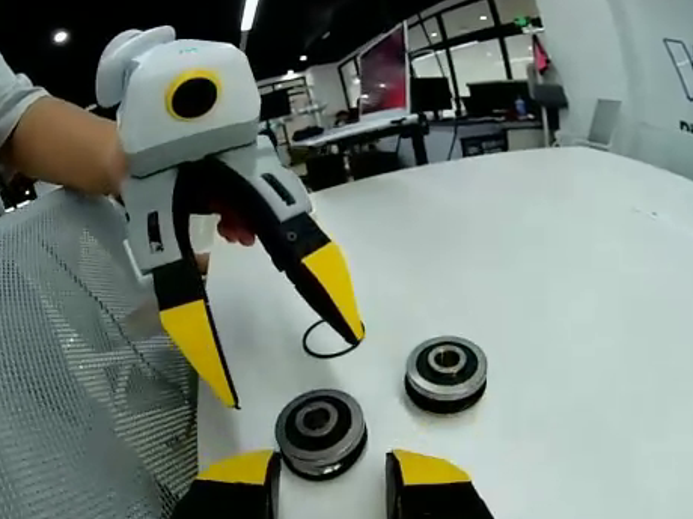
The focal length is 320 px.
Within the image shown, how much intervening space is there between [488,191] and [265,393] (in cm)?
41.5

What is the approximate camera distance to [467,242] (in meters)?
0.30

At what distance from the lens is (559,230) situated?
29.0 cm

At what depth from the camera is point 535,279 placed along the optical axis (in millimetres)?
223

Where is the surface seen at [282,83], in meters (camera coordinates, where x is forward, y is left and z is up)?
(4.335, 0.947, 2.757)

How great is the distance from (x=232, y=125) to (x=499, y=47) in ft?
12.67

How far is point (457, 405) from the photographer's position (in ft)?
0.43

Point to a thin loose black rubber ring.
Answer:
(332, 339)

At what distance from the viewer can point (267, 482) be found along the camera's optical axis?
0.250 ft

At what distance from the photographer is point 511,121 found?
1.91m

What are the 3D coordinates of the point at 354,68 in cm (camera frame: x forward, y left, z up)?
(441.7, -15.9, 305.6)

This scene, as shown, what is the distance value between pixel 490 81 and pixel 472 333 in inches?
119.29

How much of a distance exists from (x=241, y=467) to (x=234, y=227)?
0.14 m

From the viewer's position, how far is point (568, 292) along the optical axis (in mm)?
200

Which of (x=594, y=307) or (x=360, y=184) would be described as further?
(x=360, y=184)

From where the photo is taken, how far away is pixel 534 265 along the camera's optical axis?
0.791ft

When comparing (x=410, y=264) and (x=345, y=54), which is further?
(x=345, y=54)

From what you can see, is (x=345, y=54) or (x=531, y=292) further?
(x=345, y=54)
